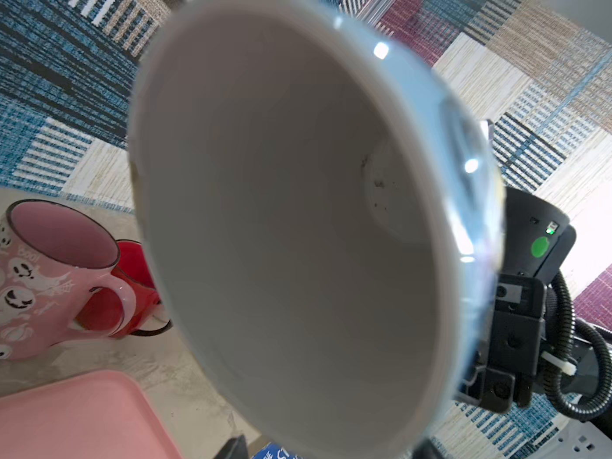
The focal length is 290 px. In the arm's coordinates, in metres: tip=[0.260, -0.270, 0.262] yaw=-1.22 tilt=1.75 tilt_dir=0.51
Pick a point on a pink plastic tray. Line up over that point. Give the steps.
Pink plastic tray: at (61, 453)
Going straight down, the gripper lands: below the picture
Error right in the picture: about -0.078 m
Error up in the picture: about 0.130 m
Picture right, in the arm's axes = (cos(yaw), sin(yaw)) = (cos(-1.22), sin(-1.22)) = (0.344, -0.939)
Picture up, in the arm's axes = (-sin(yaw), cos(yaw)) = (0.939, 0.344)
Move = error right * picture right + error up * picture up = -0.078 * (0.344, -0.939) + 0.130 * (0.939, 0.344) = (0.095, 0.118) m
New position = tip + move = (0.260, -0.270) + (0.095, 0.118) = (0.355, -0.152) m
Length of the move = sqrt(0.095^2 + 0.118^2) = 0.151 m
Lined up to begin with (within 0.02 m)? 0.151 >= 0.02, so no
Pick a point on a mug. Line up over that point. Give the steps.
Mug: at (29, 318)
Going straight down, the gripper lands: below the picture
Error right in the picture: about -0.170 m
Error up in the picture: about 0.160 m
Picture right, in the arm's axes = (cos(yaw), sin(yaw)) = (cos(-1.22), sin(-1.22)) = (0.344, -0.939)
Picture up, in the arm's axes = (-sin(yaw), cos(yaw)) = (0.939, 0.344)
Move = error right * picture right + error up * picture up = -0.170 * (0.344, -0.939) + 0.160 * (0.939, 0.344) = (0.092, 0.215) m
New position = tip + move = (0.260, -0.270) + (0.092, 0.215) = (0.352, -0.055) m
Length of the move = sqrt(0.092^2 + 0.215^2) = 0.234 m
Lined up to begin with (within 0.02 m)? 0.234 >= 0.02, so no
